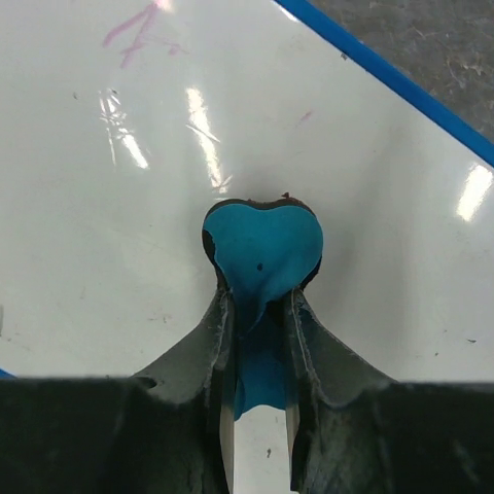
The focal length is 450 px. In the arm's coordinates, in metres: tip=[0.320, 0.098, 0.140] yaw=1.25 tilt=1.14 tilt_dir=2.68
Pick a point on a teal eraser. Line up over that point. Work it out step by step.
Teal eraser: pixel (262, 248)
Going straight down, the gripper lands at: (262, 298)
Error right in the image ≈ -0.005 m
Error up in the image ≈ 0.013 m
Image right, in the arm's axes = (cos(yaw), sin(yaw)) = (cos(1.25), sin(1.25)) = (0.315, 0.949)
Image up, in the arm's axes = (-sin(yaw), cos(yaw)) = (-0.949, 0.315)
Move = error right × image right + error up × image up = -0.005 × (0.315, 0.949) + 0.013 × (-0.949, 0.315) = (-0.014, -0.001) m
Target = tip + move = (0.320, 0.098) + (-0.014, -0.001) = (0.306, 0.097) m
Distance to move = √((-0.014)² + (-0.001)²) = 0.014 m
Lined up to begin with (within 0.02 m)? 0.014 < 0.02, so yes
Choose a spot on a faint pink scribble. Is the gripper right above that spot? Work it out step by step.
Faint pink scribble: pixel (142, 33)
Going straight down, the gripper lands at: (262, 298)
Error right in the image ≈ -0.045 m
Error up in the image ≈ 0.090 m
Image right, in the arm's axes = (cos(yaw), sin(yaw)) = (cos(1.25), sin(1.25)) = (0.315, 0.949)
Image up, in the arm's axes = (-sin(yaw), cos(yaw)) = (-0.949, 0.315)
Move = error right × image right + error up × image up = -0.045 × (0.315, 0.949) + 0.090 × (-0.949, 0.315) = (-0.100, -0.014) m
Target = tip + move = (0.320, 0.098) + (-0.100, -0.014) = (0.220, 0.084) m
Distance to move = √((-0.100)² + (-0.014)²) = 0.101 m
Lined up (within 0.02 m)? 0.101 ≥ 0.02, so no
